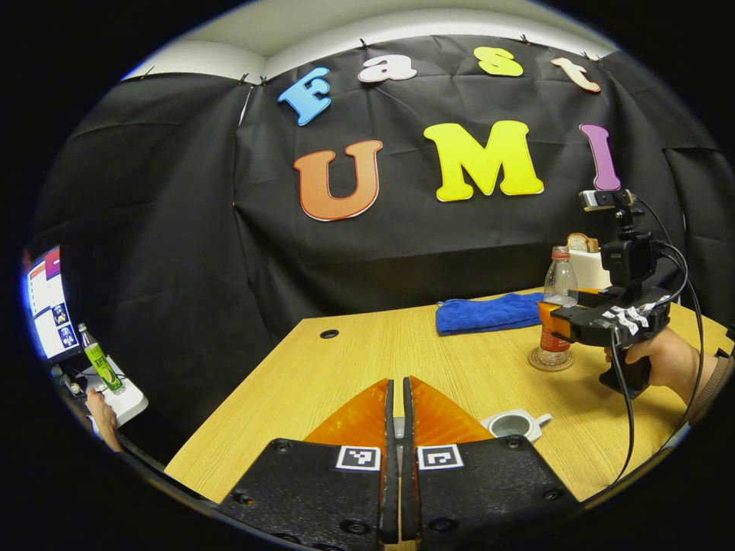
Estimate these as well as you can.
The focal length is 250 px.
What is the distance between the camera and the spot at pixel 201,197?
63.9 centimeters

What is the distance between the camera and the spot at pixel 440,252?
68.1 centimeters

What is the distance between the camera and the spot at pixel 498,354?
39.6 centimeters

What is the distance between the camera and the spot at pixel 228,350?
68.7 centimeters

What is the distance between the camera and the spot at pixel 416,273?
71.5 centimeters

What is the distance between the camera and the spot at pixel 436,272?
70.1 centimeters

